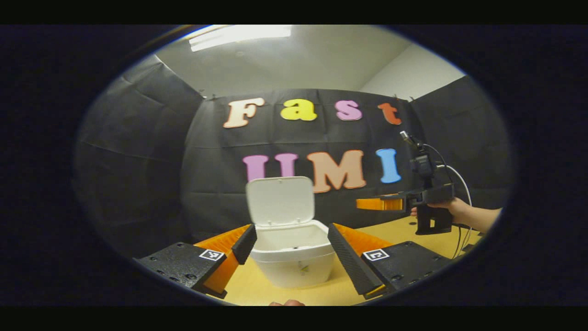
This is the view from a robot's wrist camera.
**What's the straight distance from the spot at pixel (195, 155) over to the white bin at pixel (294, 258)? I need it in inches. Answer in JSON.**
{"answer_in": 35.6}

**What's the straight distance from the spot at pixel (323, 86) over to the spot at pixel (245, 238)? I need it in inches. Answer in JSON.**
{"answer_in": 91.0}

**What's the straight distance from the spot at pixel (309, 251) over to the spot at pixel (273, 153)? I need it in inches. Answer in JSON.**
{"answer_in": 26.5}

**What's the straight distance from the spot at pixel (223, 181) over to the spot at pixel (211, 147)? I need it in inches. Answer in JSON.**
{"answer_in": 10.6}

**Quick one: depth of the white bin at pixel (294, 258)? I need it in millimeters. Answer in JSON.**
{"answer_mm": 227}

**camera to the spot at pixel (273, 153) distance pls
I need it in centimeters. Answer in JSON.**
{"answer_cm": 82.9}

